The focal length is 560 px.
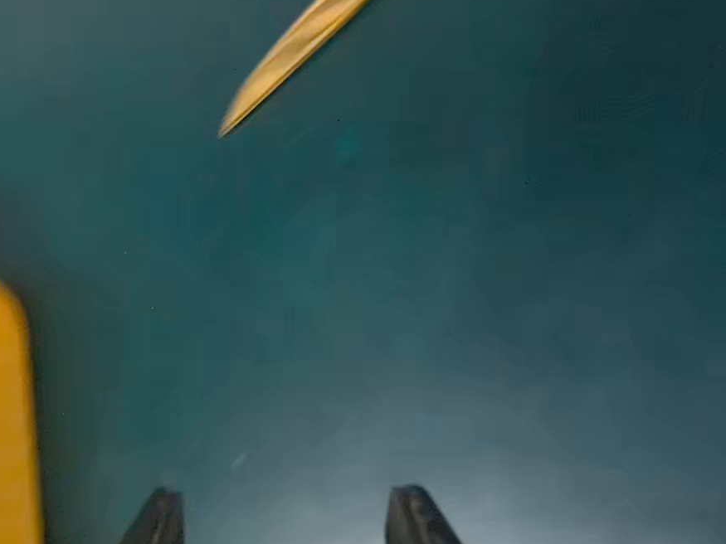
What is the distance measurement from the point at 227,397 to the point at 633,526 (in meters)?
0.166

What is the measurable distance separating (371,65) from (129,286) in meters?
0.164

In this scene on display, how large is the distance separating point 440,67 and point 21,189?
0.821 feet

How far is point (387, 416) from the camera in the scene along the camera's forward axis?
250mm

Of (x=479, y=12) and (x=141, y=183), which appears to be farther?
(x=141, y=183)

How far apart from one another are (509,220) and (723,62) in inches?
3.52

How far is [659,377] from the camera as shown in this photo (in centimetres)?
22.8

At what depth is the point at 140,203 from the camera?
0.286m

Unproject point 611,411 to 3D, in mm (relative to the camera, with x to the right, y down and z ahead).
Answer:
(87, 46, 232)

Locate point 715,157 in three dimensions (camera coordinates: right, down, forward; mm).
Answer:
(123, -40, 226)

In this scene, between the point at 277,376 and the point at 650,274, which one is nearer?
the point at 650,274

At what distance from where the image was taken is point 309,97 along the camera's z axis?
26.4 centimetres

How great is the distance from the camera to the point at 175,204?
28.0cm

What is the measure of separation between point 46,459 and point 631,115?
32.4 centimetres

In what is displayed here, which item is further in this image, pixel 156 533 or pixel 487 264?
pixel 487 264

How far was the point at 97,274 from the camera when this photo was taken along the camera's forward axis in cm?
29.0

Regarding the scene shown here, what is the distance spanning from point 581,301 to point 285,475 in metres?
0.142

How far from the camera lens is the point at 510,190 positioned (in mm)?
242

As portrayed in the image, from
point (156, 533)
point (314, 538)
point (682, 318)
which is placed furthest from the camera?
point (314, 538)

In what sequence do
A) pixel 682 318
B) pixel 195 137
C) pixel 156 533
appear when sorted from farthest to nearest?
1. pixel 195 137
2. pixel 682 318
3. pixel 156 533

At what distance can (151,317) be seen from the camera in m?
0.282

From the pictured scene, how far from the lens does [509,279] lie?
0.241m

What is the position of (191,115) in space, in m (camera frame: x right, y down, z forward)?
(-0.092, -0.078, 0.280)
